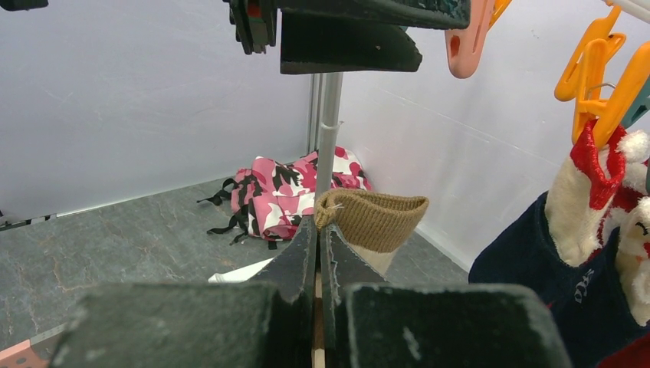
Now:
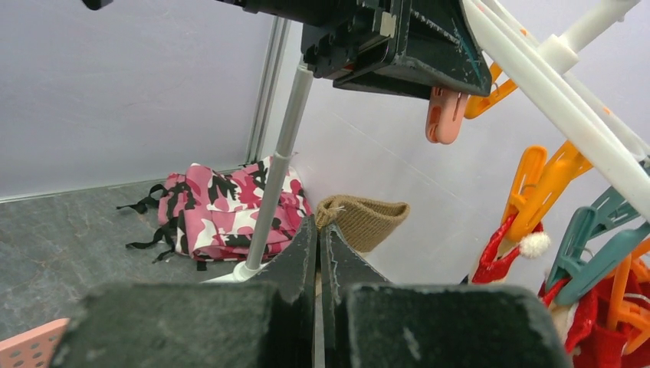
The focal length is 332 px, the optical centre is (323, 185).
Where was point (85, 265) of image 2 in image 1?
[176, 249]
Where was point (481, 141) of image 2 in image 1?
[541, 84]
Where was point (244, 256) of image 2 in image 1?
hidden
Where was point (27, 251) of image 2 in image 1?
[133, 241]
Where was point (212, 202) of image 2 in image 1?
[277, 188]
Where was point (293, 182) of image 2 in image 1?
[353, 164]
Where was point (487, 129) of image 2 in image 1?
[545, 69]
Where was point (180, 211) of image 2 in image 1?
[249, 199]
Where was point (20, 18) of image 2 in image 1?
[110, 51]
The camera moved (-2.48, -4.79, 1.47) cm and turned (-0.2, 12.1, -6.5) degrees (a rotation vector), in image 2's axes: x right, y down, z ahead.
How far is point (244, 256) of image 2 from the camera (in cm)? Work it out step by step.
In image 1: hidden, so can't triangulate
Estimated depth ≈ 60.2 cm
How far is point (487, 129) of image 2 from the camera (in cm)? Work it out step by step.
In image 1: (545, 69)
Lens distortion: small
With the camera's turn undone = (545, 69) rotated by (0.2, -12.1, 6.5) degrees = (465, 100)
Parallax in y = 100 - 129 = -29 px
Pixels from centre = 100 - 185 = -85 px
Depth = (focal length × move down - pixels from centre × move ahead) / parallax = (332 × (-4.79) - (-85) × 1.47) / (-29) = (-1590.28 - (-124.95)) / (-29) = -1465.33 / (-29) = 50.5 cm
